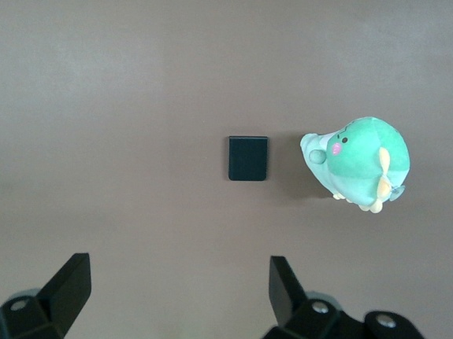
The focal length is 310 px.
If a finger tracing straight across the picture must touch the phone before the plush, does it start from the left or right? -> Left.
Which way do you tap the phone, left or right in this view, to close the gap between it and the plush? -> Right.
